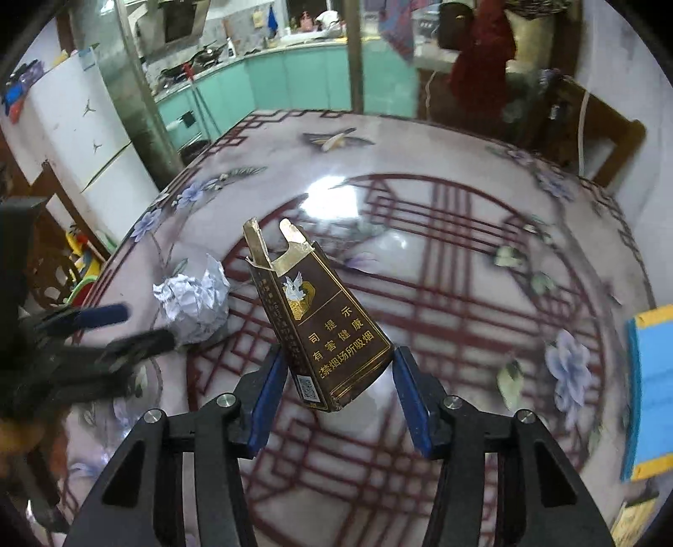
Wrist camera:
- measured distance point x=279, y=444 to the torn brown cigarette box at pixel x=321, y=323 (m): 0.12
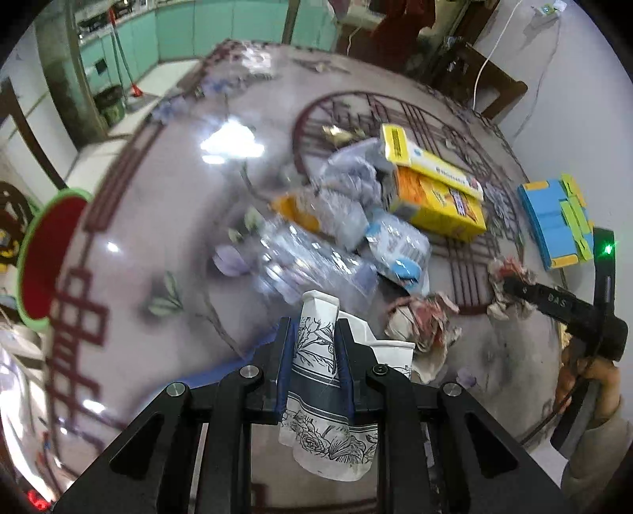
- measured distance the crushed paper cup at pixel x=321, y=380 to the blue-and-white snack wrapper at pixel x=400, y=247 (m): 0.16
